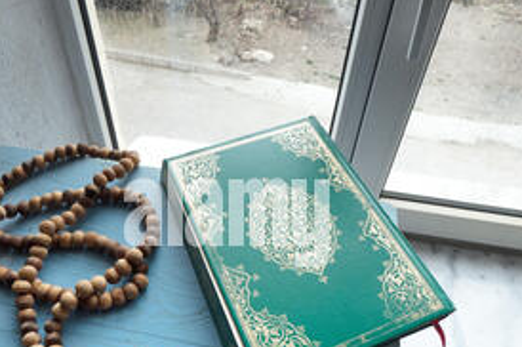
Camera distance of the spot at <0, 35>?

Depth: 679 mm.

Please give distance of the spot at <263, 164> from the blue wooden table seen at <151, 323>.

Somewhere around 200 mm.

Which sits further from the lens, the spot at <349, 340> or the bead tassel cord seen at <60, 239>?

The bead tassel cord seen at <60, 239> lies farther out.

